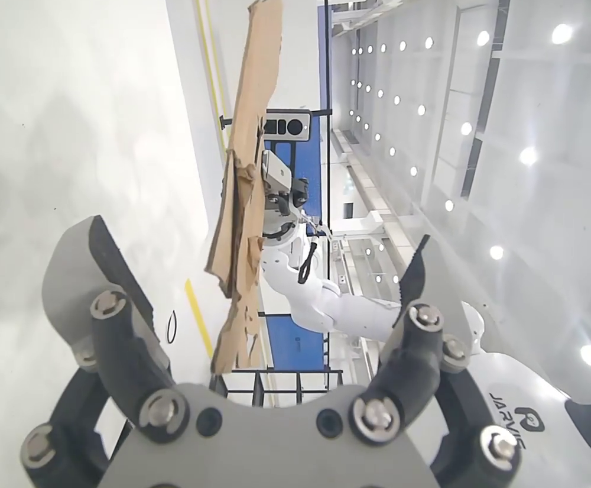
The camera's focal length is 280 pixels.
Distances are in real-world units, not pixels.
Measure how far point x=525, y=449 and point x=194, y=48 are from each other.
Around 9.4 ft, point to point.
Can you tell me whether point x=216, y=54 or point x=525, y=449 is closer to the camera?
Closer: point x=525, y=449
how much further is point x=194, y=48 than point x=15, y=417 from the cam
By about 6.5 ft.
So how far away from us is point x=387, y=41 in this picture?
Maybe 20.8 ft.
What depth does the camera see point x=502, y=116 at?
I'd say 13.8 ft.
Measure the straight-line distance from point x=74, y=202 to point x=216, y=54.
About 9.6 ft, straight-line.
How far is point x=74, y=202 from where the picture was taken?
I'd estimate 0.9 ft.
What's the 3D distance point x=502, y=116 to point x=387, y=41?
12.0 ft or so.
